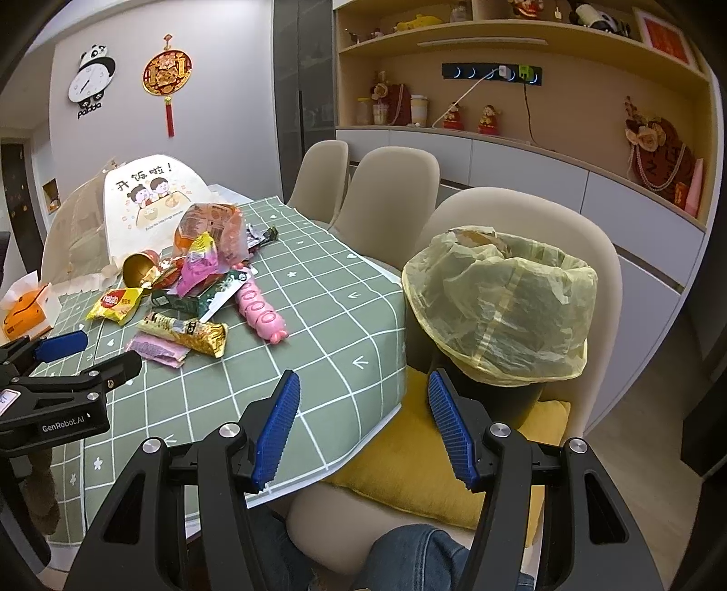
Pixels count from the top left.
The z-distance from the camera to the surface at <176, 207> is 55 centimetres.
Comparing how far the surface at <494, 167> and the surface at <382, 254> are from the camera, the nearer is the surface at <494, 167>.
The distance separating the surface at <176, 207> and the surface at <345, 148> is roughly 94 centimetres.
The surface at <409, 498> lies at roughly 36 centimetres from the camera.
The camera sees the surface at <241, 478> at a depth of 6 centimetres.
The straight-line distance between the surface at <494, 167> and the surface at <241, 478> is 101 centimetres.
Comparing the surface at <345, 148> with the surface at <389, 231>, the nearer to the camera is the surface at <389, 231>.
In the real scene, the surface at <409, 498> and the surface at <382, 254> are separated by 90 centimetres, point to point.
